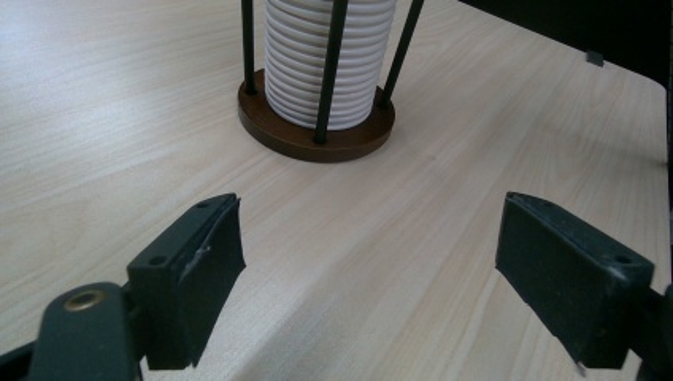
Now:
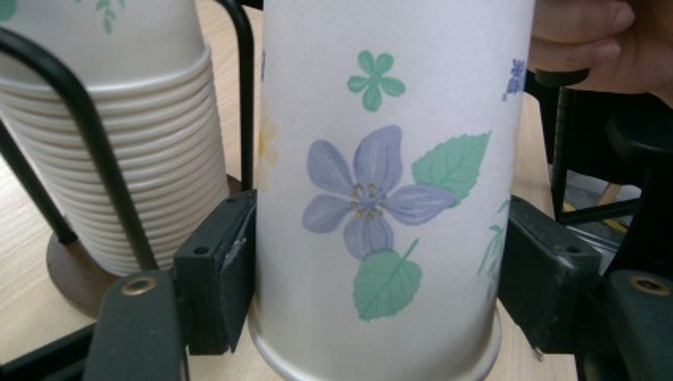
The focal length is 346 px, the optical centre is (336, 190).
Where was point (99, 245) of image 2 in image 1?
[287, 86]
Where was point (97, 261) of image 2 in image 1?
[274, 109]
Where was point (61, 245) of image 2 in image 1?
[246, 95]
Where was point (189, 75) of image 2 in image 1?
out of view
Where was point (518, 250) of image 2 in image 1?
on the gripper
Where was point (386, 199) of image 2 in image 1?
out of view
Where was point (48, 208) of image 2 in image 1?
[250, 59]
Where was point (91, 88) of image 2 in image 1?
out of view
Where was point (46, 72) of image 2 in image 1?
out of view
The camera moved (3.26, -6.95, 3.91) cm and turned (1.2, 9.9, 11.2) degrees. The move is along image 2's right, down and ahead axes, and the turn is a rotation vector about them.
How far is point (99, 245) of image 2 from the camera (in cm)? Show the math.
In image 1: (287, 86)
Lens distortion: small
Corrected for the turn = (287, 86) rotated by (-1.2, -9.9, -11.2) degrees = (205, 107)
Parallax in y = 107 - 245 = -138 px
Pixels from centre = 107 - 190 = -83 px
Depth = (focal length · move down - pixels from centre · move ahead) / parallax = (346 · (-6.95) - (-83) · 3.91) / (-138) = (-2404.7 - (-324.53)) / (-138) = -2080.17 / (-138) = 15.1 cm
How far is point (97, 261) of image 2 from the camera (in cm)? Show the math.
In image 1: (274, 109)
Lens distortion: small
Corrected for the turn = (274, 109) rotated by (-1.2, -9.9, -11.2) degrees = (196, 133)
Parallax in y = 133 - 261 = -128 px
Pixels from centre = 133 - 190 = -57 px
Depth = (focal length · move down - pixels from centre · move ahead) / parallax = (346 · (-6.95) - (-57) · 3.91) / (-128) = (-2404.7 - (-222.87)) / (-128) = -2181.83 / (-128) = 17.0 cm
